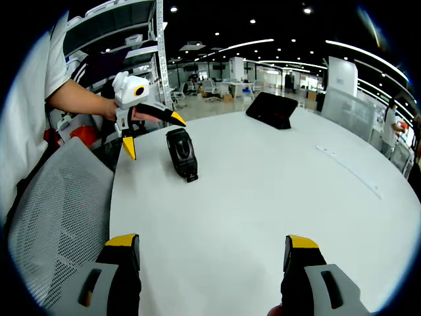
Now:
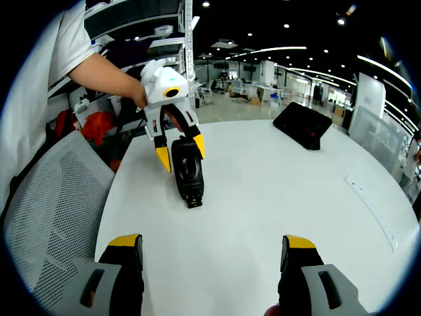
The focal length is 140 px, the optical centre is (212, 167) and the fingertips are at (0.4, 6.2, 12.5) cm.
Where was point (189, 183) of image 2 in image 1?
[185, 161]
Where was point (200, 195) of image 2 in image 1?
[196, 170]
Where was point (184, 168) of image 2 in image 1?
[181, 148]
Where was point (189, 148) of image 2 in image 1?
[181, 134]
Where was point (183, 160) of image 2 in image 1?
[179, 142]
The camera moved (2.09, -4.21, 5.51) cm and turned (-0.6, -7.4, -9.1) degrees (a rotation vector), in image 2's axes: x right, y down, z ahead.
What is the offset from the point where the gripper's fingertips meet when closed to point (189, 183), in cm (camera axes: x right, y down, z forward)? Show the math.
Match in image 1: (185, 161)
Lens distortion: small
Corrected for the turn = (185, 161) rotated by (0.6, 7.4, 9.1) degrees = (205, 157)
Shift in y = 157 - 183 = -26 px
Pixels from centre = 157 - 167 = -10 px
Depth = (focal length × move down - pixels from centre × move ahead) / shift = (140 × (-4.21) - (-10) × 5.51) / (-26) = (-589.4 - (-55.1)) / (-26) = -534.3 / (-26) = 20.5 cm
Right of the camera = (x - centre x) × depth / focal length = (189 - 212) × 20.5 / 140 = -3.4 cm
Down from the camera = (y - centre y) × depth / focal length = (183 - 167) × 20.5 / 140 = 2.3 cm
From the fingertips = (right, down, depth) - fingertips = (-3.4, 2.3, 20.5) - (0.4, 6.2, 12.5) = (-3.8, -3.9, 8.0) cm
Between the fingers? no
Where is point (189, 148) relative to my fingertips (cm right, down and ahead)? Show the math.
Match in image 1: (181, 134)
Lens distortion: small
Corrected for the turn = (181, 134) rotated by (0.6, 7.4, 9.1) degrees = (205, 130)
Shift in y = 130 - 148 = -18 px
Pixels from centre = 130 - 167 = -37 px
Depth = (focal length × move down - pixels from centre × move ahead) / shift = (140 × (-4.21) - (-37) × 5.51) / (-18) = (-589.4 - (-203.87)) / (-18) = -385.53 / (-18) = 21.4 cm
Right of the camera = (x - centre x) × depth / focal length = (189 - 212) × 21.4 / 140 = -3.5 cm
Down from the camera = (y - centre y) × depth / focal length = (148 - 167) × 21.4 / 140 = -2.9 cm
From the fingertips = (right, down, depth) - fingertips = (-3.5, -2.9, 21.4) - (0.4, 6.2, 12.5) = (-3.9, -9.1, 8.9) cm
Between the fingers? no
